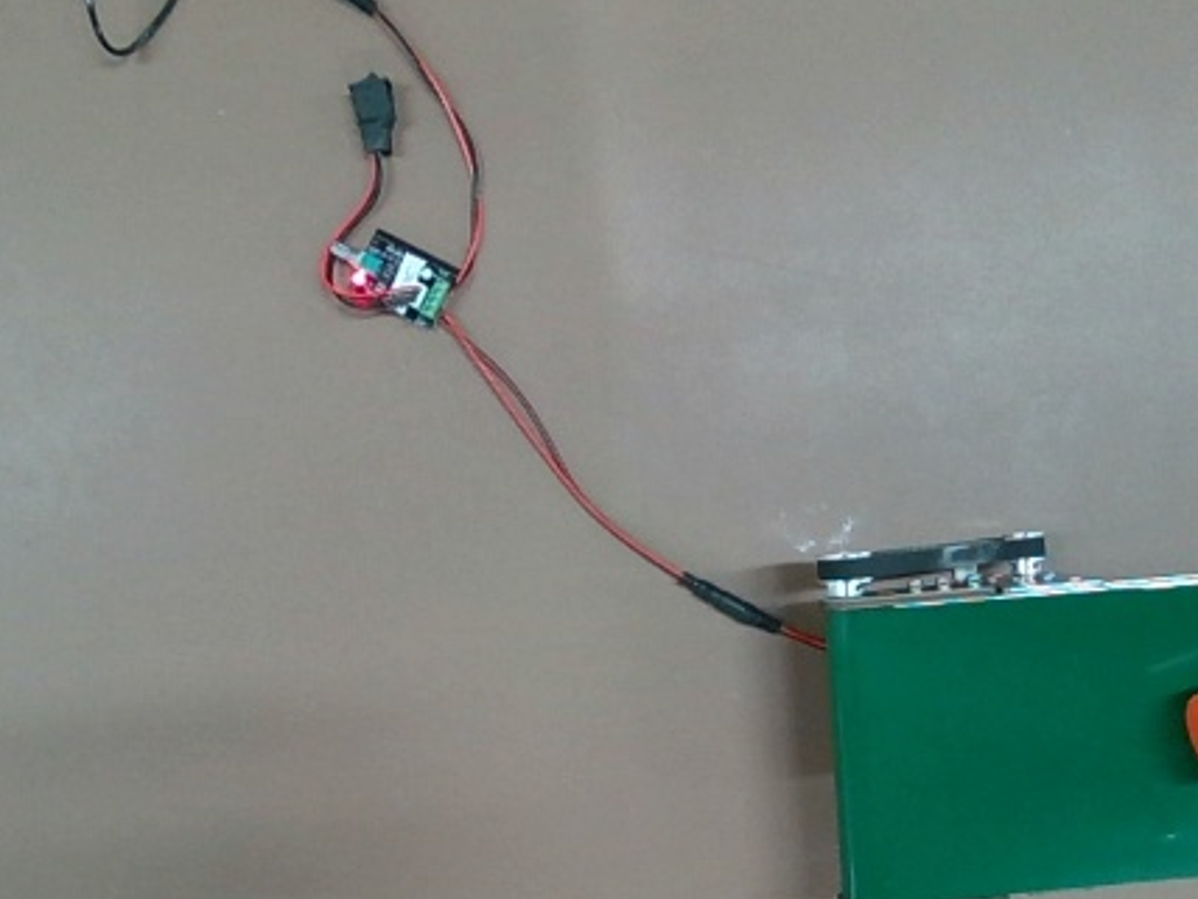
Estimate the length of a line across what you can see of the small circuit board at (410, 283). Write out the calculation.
True size ≈ 5.1 cm
Edge pixels: (359, 257), (446, 301)
Size in pixels = √((446 − 359)² + (301 − 257)²) = 97 px
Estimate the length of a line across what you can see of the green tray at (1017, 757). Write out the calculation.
True size ≈ 14.6 cm
Edge pixels: (1125, 581), (1150, 877)
Size in pixels = √((1150 − 1125)² + (877 − 581)²) = 297 px
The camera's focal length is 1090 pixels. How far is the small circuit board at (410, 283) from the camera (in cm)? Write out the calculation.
Distance from the camera = focal length × true size ÷ size in pixels = 1090 × 5.1 ÷ 97 = 57.3 cm
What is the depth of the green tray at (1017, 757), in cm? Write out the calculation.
Distance from the camera = focal length × true size ÷ size in pixels = 1090 × 14.6 ÷ 297 = 53.6 cm
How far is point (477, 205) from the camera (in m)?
0.569
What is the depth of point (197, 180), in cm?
56.8
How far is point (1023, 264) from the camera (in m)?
0.570
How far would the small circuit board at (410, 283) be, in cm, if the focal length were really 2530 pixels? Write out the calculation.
Distance from the camera = focal length × true size ÷ size in pixels = 2530 × 5.1 ÷ 97 = 133.0 cm
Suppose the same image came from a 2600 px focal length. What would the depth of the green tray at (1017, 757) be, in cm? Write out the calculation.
Distance from the camera = focal length × true size ÷ size in pixels = 2600 × 14.6 ÷ 297 = 127.8 cm
